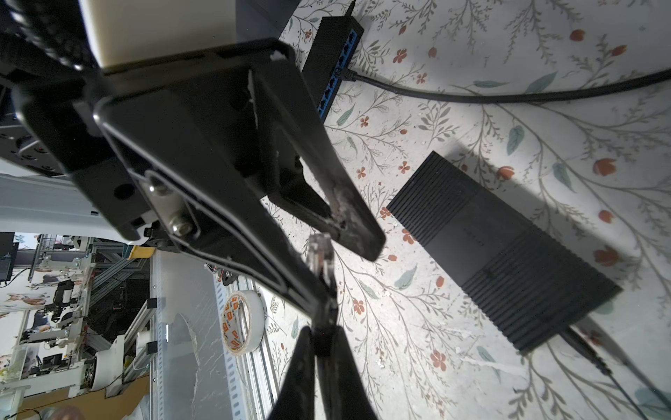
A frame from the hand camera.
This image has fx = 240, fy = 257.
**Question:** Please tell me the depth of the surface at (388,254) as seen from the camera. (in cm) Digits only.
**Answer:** 25

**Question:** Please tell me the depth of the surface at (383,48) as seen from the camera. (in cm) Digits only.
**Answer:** 30

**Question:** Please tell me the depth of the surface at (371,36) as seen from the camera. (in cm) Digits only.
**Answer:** 31

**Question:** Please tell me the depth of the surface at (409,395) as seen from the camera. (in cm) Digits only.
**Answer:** 22

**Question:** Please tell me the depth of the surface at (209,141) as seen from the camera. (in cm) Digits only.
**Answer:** 7

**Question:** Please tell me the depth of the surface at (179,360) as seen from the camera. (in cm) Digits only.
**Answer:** 57

